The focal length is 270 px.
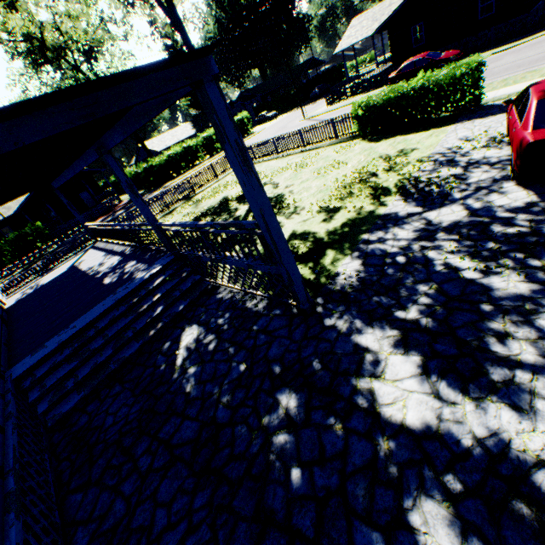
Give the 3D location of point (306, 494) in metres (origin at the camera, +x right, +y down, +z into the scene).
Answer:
(0.40, 2.56, 3.15)

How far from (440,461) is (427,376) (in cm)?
100

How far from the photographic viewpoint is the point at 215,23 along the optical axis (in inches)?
2357

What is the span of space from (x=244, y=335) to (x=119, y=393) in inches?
118

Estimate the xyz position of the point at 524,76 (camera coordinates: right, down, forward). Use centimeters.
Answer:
(1105, -859, 1192)

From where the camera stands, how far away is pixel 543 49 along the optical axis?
14.5 metres

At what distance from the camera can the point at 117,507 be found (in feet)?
12.8

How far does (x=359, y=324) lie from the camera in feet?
15.8

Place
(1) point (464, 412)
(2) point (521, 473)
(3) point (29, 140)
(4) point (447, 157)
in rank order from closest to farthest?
(3) point (29, 140) < (2) point (521, 473) < (1) point (464, 412) < (4) point (447, 157)

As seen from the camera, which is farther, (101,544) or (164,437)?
(164,437)

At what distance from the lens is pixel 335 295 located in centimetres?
563

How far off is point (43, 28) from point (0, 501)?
45868 mm

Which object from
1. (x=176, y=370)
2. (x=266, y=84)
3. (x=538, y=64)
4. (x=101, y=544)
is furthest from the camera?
(x=266, y=84)

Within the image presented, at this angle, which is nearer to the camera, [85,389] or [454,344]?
[454,344]

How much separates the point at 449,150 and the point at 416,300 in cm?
721

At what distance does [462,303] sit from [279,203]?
27.5 feet

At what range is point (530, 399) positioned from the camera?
304 centimetres

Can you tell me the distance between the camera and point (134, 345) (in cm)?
661

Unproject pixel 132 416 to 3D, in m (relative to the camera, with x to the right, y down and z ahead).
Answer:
(-2.66, 2.74, 5.18)

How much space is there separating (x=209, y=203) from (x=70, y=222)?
28.2 meters

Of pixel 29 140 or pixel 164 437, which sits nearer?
pixel 29 140

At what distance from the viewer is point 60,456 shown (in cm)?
511

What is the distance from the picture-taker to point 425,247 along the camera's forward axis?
574 cm
